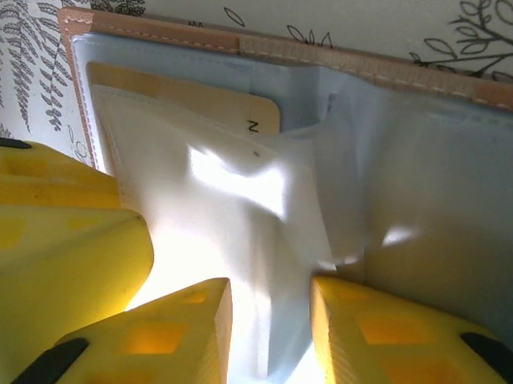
In the camera picture, the vertical way to aim at the wallet is up.
With respect to the fingers, the wallet is located on the right.
From the lens, the wallet is about 0.066 meters away.
